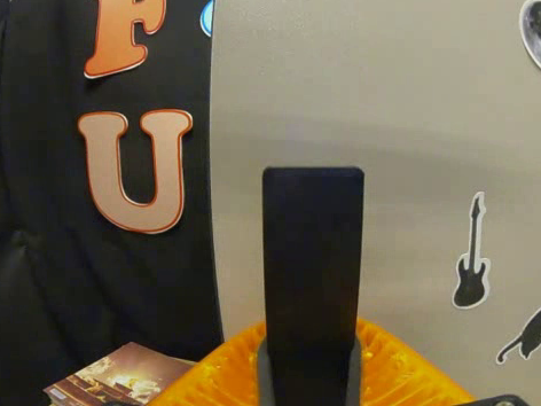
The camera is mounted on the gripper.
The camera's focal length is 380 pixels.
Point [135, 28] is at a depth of 25.9 in.
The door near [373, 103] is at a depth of 6.1 in.
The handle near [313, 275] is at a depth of 4.7 in.
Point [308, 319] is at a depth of 4.8 in.
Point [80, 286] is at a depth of 30.7 in.
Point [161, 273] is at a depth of 28.8 in.
